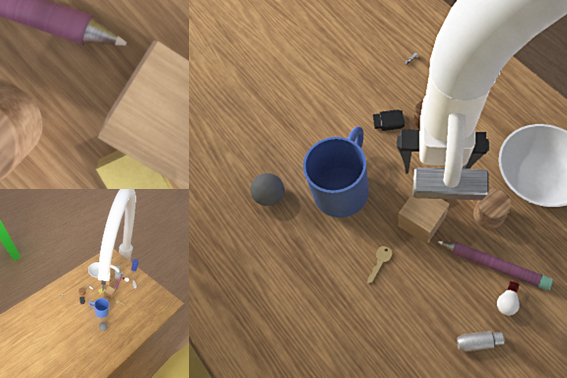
How much distance lies between the marker @ <6, 3> and the block @ <134, 186>, point to point (inches)? Answer in JSON. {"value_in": 4.4}
Which sits further from the lens, the marker @ <6, 3> or the surface at <62, 183>? Answer in JSON. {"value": "surface at <62, 183>"}
Report the depth value at the block @ <134, 186>. Answer in inches. Answer in JSON. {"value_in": 6.4}
What is the depth value of the surface at <74, 150> (inches)? Answer in JSON. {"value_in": 7.1}
